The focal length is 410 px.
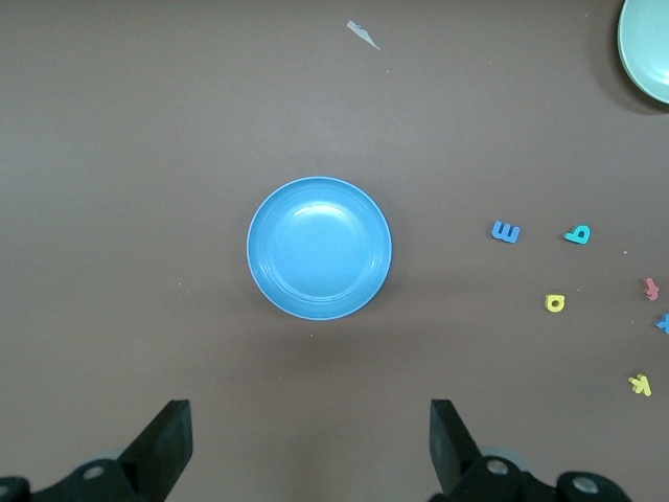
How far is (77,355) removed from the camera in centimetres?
60.5

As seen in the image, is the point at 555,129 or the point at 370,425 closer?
the point at 555,129

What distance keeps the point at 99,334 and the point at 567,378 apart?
701 millimetres

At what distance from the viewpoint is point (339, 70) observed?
54.3 cm

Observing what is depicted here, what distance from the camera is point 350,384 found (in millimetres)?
606

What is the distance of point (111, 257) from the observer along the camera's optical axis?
22.94 inches

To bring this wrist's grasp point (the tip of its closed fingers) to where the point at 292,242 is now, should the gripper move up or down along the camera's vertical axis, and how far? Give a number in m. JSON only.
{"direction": "up", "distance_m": 0.081}

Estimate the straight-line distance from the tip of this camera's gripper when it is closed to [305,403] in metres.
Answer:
0.476

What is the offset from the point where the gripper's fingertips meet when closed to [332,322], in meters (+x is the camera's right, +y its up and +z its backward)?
(0.003, -0.036, -0.429)

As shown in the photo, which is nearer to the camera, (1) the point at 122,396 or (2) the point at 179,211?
(2) the point at 179,211

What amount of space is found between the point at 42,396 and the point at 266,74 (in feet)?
1.923

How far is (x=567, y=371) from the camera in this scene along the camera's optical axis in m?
0.599

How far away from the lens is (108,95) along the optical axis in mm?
551

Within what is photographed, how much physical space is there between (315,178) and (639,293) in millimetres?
494

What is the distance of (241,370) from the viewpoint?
60.5 cm

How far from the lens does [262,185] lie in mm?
566

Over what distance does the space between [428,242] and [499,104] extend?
20.9 centimetres

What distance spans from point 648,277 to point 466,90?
0.375 m

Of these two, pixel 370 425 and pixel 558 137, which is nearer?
pixel 558 137

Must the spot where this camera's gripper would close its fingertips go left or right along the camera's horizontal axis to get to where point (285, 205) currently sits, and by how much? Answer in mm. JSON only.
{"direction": "left", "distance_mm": 61}

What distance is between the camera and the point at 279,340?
597 mm

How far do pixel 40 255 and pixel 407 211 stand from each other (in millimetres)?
534

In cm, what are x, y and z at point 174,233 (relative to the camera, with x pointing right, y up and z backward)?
(-23.4, 3.1, -57.7)

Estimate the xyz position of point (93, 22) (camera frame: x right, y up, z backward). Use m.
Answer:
(-0.327, 0.312, -0.538)

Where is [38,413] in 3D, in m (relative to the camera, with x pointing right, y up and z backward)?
(-0.462, -0.244, -0.619)
